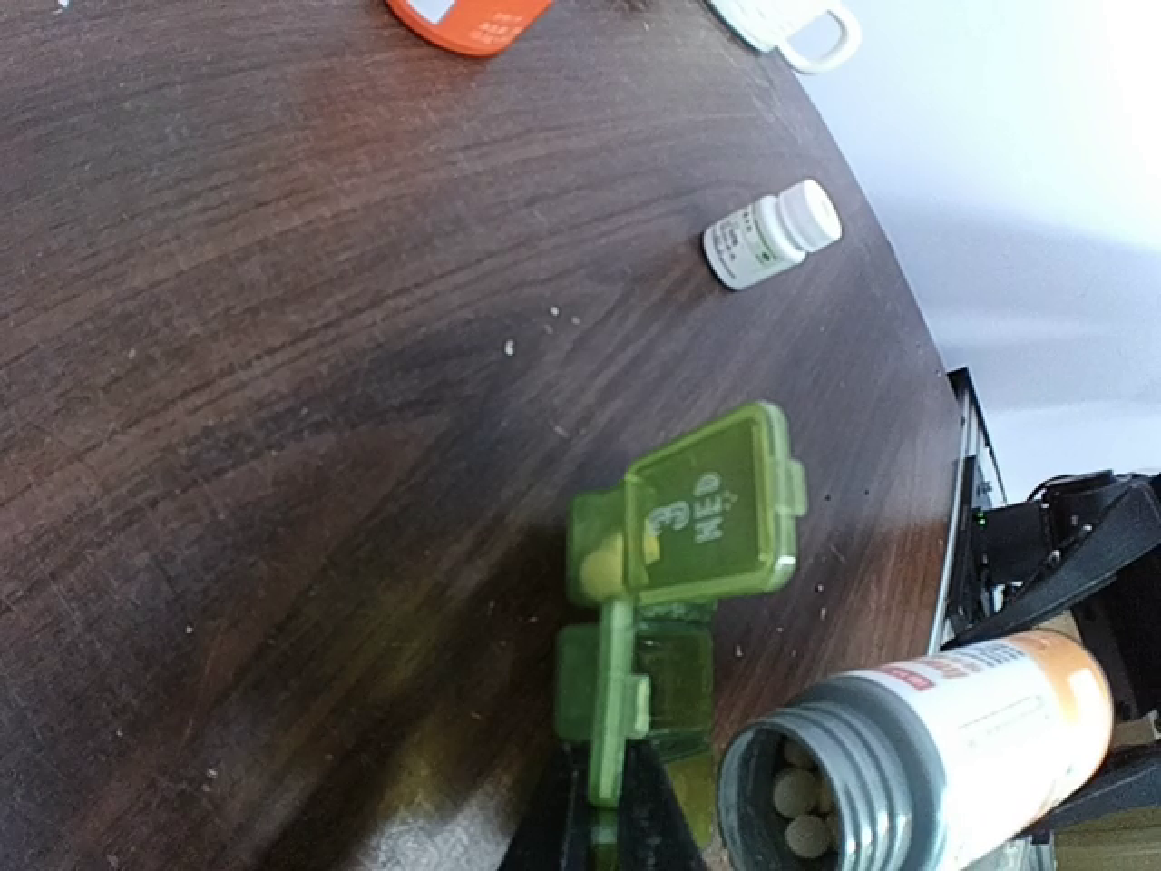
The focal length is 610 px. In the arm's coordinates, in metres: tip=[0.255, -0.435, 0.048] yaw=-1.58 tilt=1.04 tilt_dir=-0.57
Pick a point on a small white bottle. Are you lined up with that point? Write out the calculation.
Small white bottle: at (755, 244)
Going straight down, the gripper lands at: (480, 750)
Offset right in the picture ≈ 0.085 m
Offset up in the picture ≈ 0.171 m
Picture right, in the arm's axes = (cos(yaw), sin(yaw)) = (cos(-1.58), sin(-1.58)) = (-0.009, -1.000)
Picture up, in the arm's axes = (-sin(yaw), cos(yaw)) = (1.000, -0.009)
Move = offset right × picture right + offset up × picture up = 0.085 × (-0.009, -1.000) + 0.171 × (1.000, -0.009) = (0.170, -0.087) m
Target = tip + move = (0.255, -0.435) + (0.170, -0.087) = (0.425, -0.522) m
Distance to move = √(0.170² + (-0.087)²) = 0.191 m
Lined up (within 0.02 m)? 0.191 ≥ 0.02, so no
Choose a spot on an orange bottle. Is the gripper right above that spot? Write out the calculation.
Orange bottle: at (481, 28)
Going straight down, the gripper lands at: (480, 750)
Offset right in the picture ≈ -0.038 m
Offset up in the picture ≈ 0.193 m
Picture right, in the arm's axes = (cos(yaw), sin(yaw)) = (cos(-1.58), sin(-1.58)) = (-0.009, -1.000)
Picture up, in the arm's axes = (-sin(yaw), cos(yaw)) = (1.000, -0.009)
Move = offset right × picture right + offset up × picture up = -0.038 × (-0.009, -1.000) + 0.193 × (1.000, -0.009) = (0.193, 0.036) m
Target = tip + move = (0.255, -0.435) + (0.193, 0.036) = (0.448, -0.399) m
Distance to move = √(0.193² + 0.036²) = 0.196 m
Lined up (within 0.02 m)? 0.196 ≥ 0.02, so no
